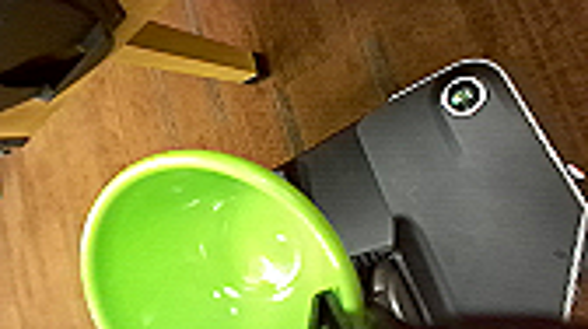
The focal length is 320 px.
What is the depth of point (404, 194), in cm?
51.7
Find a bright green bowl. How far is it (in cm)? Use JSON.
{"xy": [211, 253], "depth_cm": 16.8}
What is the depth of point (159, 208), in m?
0.153
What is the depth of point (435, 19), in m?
0.734
